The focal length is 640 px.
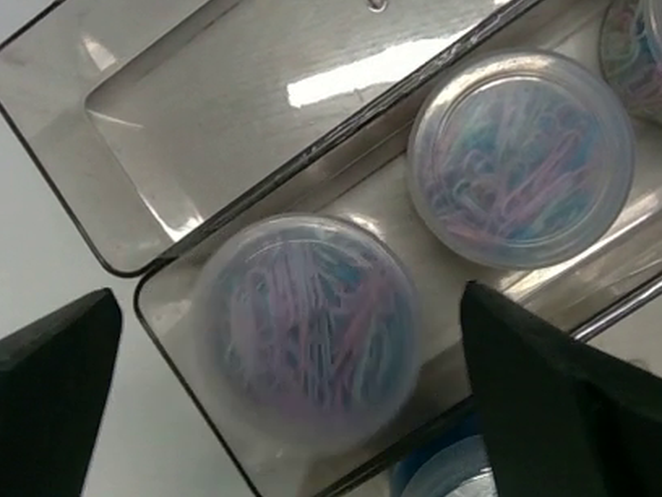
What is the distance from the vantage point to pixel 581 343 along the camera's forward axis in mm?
106

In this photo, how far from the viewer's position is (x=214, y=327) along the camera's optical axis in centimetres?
18.4

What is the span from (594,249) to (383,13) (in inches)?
4.36

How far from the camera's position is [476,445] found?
167 mm

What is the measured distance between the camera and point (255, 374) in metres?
0.184

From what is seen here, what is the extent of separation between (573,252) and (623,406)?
10.9cm

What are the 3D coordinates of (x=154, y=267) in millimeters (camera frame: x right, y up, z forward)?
(-49, -5, 177)

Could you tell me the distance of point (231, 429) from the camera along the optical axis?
184 mm

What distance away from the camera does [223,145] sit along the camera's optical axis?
0.234 m

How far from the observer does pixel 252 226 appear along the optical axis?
7.08 inches

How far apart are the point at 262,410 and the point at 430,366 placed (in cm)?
7.2

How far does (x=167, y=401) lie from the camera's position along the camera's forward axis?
23.9 centimetres

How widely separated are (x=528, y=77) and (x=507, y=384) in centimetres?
9.2

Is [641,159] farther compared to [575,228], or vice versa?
[641,159]

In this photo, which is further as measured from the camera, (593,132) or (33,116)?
(33,116)

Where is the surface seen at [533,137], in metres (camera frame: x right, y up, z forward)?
(0.055, 0.030, 0.175)

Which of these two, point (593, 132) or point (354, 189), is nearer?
point (593, 132)

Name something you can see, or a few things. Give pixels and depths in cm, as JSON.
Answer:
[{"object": "tray", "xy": [96, 83], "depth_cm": 23.6}]
